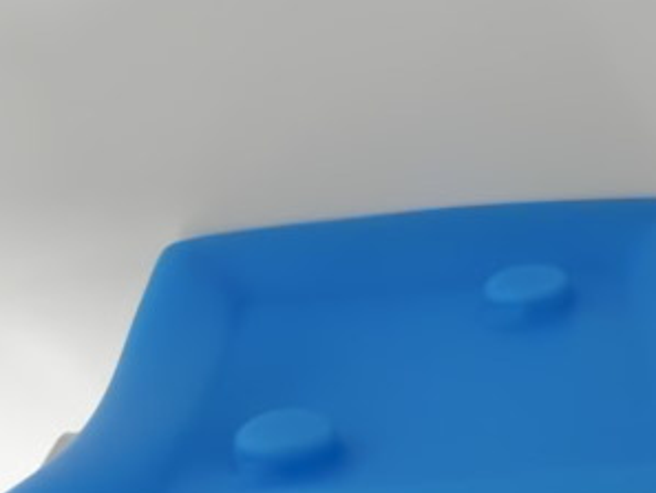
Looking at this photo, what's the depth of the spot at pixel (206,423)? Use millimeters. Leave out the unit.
85
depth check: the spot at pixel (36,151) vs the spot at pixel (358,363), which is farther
spot at pixel (36,151)
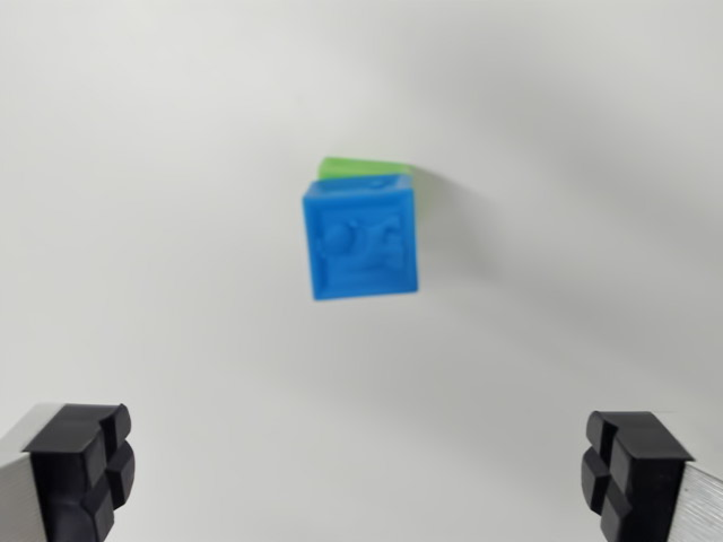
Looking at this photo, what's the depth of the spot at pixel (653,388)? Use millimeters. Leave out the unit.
418
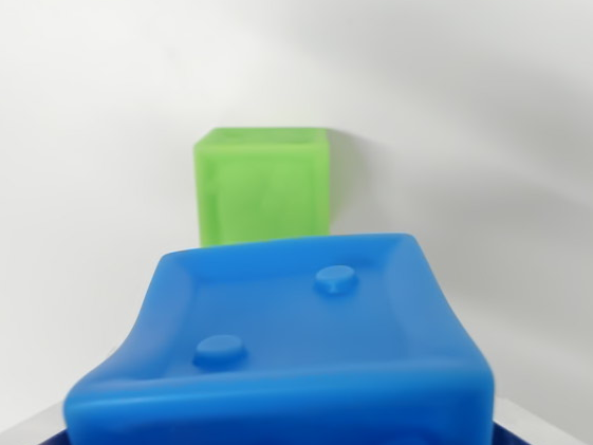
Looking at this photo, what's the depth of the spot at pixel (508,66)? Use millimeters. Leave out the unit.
249
